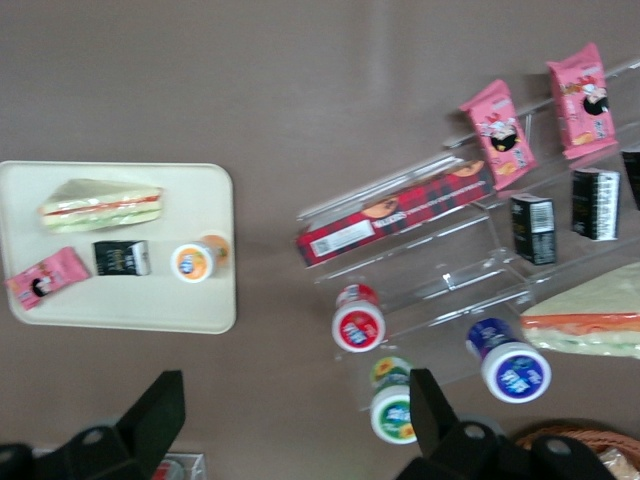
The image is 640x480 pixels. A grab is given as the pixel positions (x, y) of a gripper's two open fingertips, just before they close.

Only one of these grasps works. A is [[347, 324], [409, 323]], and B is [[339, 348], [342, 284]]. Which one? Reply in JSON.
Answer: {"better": "B", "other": "finger_hits_object"}

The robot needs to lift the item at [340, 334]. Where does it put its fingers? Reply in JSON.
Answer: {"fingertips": [[325, 318], [391, 317]]}

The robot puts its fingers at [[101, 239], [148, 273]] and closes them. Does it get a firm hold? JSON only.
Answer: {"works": false, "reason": "blocked"}

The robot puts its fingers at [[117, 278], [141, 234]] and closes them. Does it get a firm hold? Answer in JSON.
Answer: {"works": true}

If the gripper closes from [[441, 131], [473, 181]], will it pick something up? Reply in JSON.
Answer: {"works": false, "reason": "finger_hits_object"}

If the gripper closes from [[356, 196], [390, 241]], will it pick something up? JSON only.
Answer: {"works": true}

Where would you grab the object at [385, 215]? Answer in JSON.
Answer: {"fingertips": [[379, 188], [398, 237]]}

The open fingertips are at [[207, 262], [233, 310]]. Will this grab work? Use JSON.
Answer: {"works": false, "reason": "finger_hits_object"}

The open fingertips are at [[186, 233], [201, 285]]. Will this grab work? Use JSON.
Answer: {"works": true}

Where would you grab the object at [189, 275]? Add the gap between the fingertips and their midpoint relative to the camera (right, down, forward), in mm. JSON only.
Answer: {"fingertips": [[185, 235], [215, 279]], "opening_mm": 74, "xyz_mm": [-175, 24, 545]}

